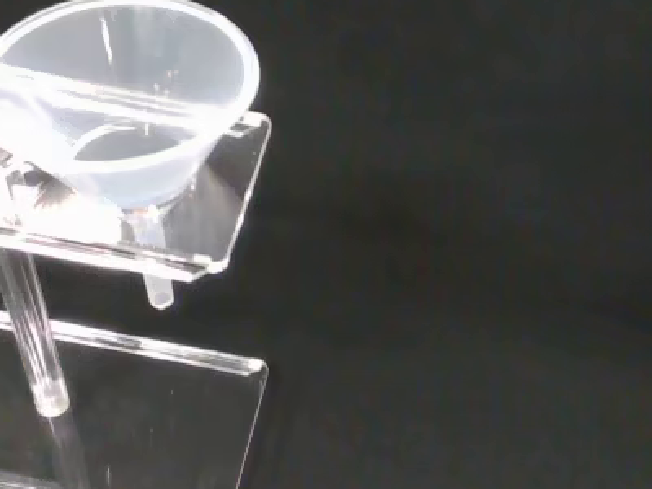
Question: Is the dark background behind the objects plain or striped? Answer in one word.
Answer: Plain

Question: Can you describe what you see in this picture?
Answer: A translucent plastic funnel sits in a clear stand with an upper and a lower panel, against a dark background.

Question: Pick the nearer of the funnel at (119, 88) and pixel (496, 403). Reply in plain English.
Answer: It's the funnel at (119, 88).

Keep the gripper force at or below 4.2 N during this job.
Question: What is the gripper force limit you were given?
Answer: 4.2 N

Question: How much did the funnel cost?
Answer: I can't tell its price from a photo.

